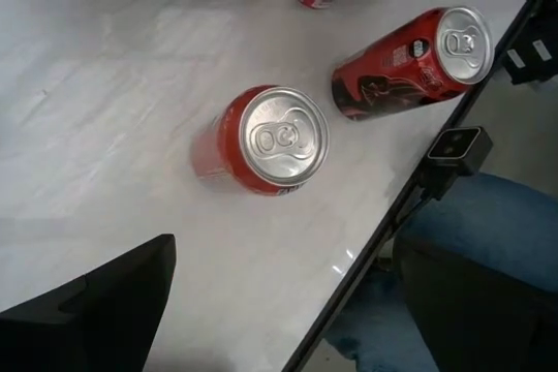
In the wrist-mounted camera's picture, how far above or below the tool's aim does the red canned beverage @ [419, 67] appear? I'd say 6 cm up.
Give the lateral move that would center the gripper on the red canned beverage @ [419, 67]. Around 10 cm right.
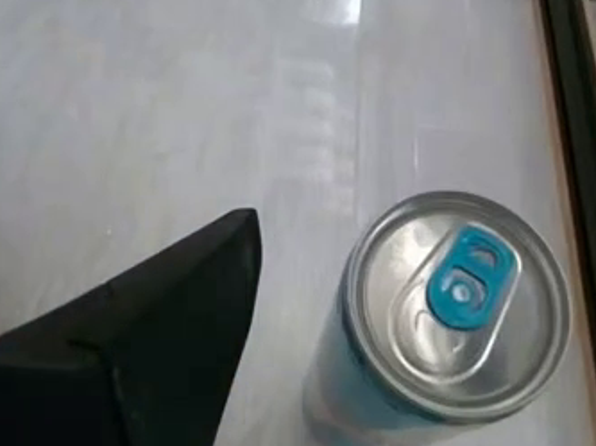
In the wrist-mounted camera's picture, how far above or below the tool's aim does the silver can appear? I'd say 3 cm down.
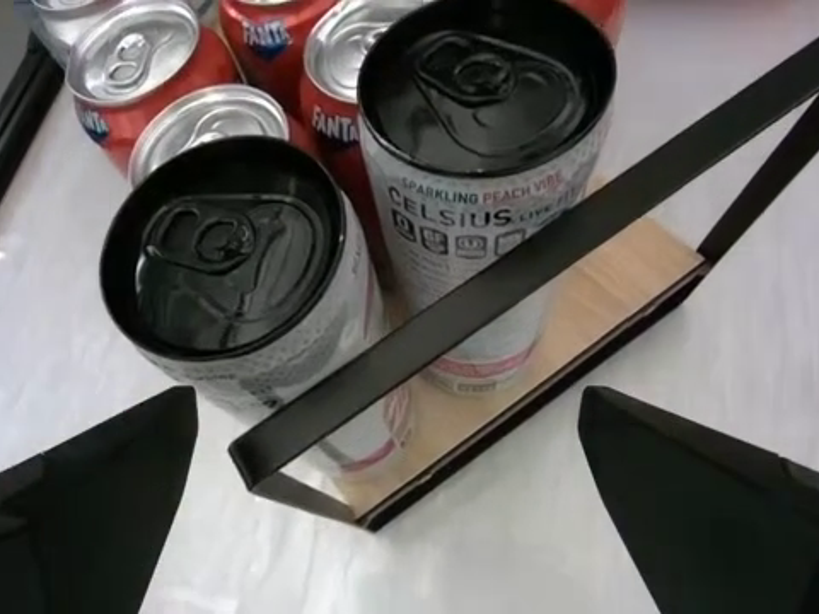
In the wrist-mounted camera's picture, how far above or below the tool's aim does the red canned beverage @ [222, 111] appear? I'd say 6 cm up.
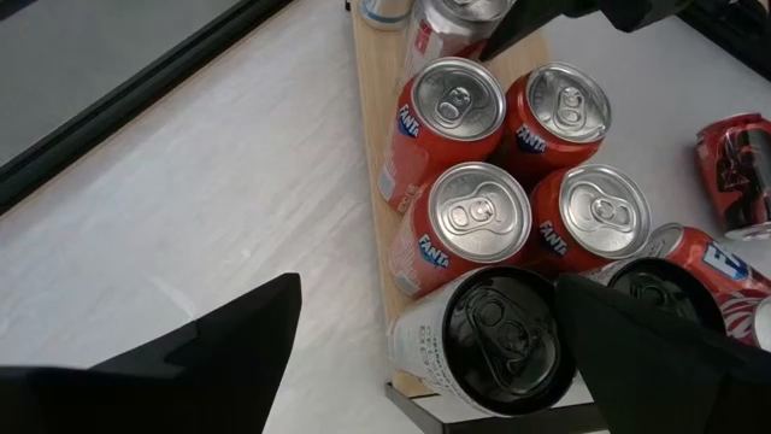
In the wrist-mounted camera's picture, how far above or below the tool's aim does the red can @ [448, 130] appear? I'd say 3 cm up.
